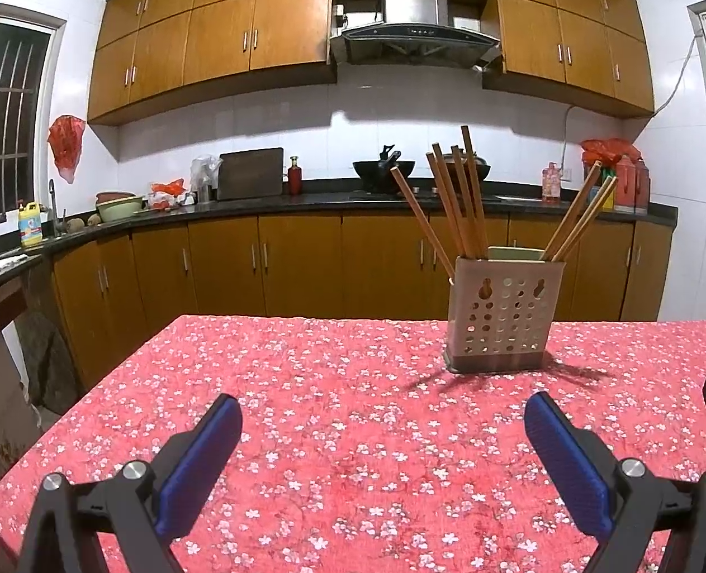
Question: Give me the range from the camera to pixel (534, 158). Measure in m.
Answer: 1.823 m

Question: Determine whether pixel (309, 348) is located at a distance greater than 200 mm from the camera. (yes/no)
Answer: Yes

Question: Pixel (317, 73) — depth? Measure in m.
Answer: 1.602 m

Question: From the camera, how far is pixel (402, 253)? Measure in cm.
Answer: 148.9 cm

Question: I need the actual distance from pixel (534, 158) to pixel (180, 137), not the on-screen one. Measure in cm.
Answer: 226.3 cm

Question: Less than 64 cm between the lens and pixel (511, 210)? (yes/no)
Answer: No

